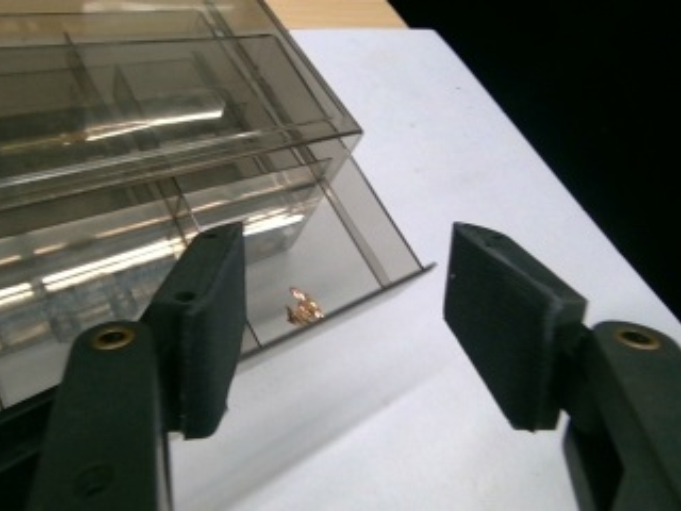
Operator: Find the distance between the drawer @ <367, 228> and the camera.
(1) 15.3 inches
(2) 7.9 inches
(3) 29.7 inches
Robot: (2) 7.9 inches
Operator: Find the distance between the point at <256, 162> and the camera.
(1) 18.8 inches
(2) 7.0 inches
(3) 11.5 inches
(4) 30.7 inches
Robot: (2) 7.0 inches
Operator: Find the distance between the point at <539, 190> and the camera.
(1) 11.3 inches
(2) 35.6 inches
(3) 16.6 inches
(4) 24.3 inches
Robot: (3) 16.6 inches
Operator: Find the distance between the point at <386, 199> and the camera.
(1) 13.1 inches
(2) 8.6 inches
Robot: (1) 13.1 inches
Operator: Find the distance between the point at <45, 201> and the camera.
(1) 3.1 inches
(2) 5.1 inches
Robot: (2) 5.1 inches
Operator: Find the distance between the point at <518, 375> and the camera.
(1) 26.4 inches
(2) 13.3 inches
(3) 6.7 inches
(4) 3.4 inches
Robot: (4) 3.4 inches
